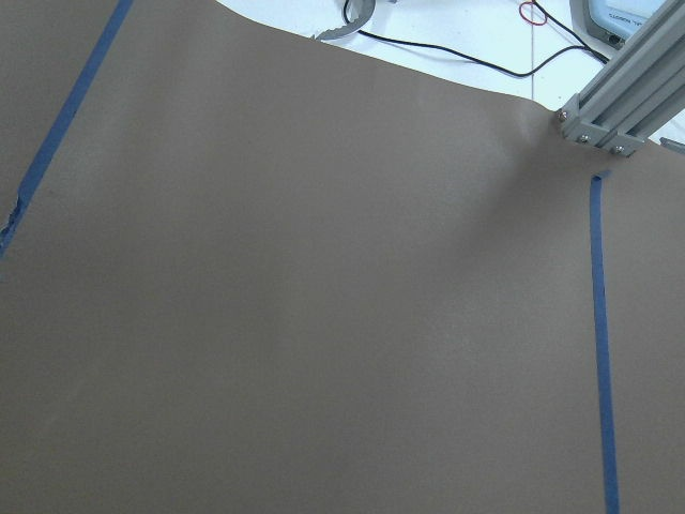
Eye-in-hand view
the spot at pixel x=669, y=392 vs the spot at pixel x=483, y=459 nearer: spot at pixel x=483, y=459
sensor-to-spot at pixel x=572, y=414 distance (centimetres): 33
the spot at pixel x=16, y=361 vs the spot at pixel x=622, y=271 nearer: spot at pixel x=16, y=361
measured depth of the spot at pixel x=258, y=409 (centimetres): 29
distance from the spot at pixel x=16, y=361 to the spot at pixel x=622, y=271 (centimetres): 41
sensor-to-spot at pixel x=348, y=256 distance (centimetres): 34
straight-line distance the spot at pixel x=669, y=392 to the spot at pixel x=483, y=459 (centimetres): 16
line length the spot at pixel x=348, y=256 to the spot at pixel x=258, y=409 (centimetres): 12
